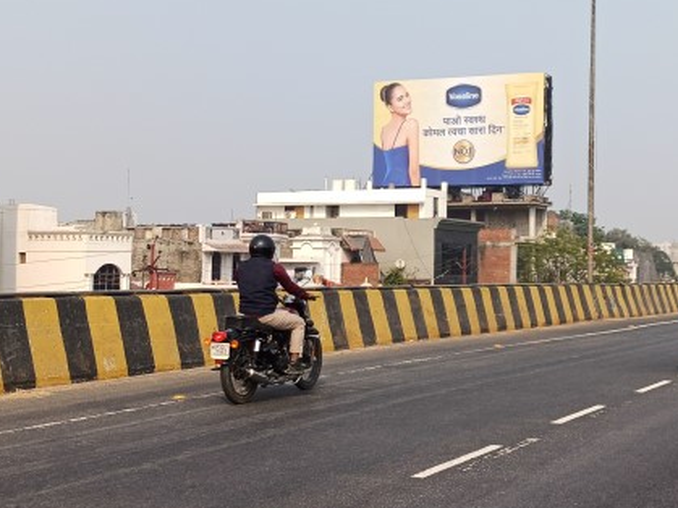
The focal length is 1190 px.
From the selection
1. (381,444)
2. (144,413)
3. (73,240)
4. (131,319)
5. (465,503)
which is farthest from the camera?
(73,240)

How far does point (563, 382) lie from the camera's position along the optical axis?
15.9 meters

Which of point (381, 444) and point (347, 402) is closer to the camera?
point (381, 444)

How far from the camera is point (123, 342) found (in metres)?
16.5

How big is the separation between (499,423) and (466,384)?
3.71 m

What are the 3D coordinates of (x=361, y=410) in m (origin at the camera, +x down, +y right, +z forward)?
(1.67, 0.26, 12.87)

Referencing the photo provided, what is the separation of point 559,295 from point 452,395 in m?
20.9

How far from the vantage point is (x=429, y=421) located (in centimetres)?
1192

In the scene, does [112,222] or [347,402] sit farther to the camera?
[112,222]

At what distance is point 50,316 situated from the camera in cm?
1542

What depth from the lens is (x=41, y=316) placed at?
1527cm

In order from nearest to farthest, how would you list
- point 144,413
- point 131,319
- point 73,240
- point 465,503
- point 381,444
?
point 465,503 < point 381,444 < point 144,413 < point 131,319 < point 73,240

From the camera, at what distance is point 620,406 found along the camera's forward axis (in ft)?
43.6

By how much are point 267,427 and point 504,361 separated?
8576 mm

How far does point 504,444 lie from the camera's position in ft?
34.6

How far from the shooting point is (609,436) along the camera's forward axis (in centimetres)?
1110

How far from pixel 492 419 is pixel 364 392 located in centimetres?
283

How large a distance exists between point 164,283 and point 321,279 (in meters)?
9.96

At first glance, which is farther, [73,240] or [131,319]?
[73,240]

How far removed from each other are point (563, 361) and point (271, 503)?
12212mm

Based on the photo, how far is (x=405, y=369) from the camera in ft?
58.2

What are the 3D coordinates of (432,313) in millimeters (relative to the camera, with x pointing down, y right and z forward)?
(1291, 2079, 26125)

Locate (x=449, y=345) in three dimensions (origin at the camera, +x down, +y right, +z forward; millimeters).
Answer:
(1807, 2199, 23613)
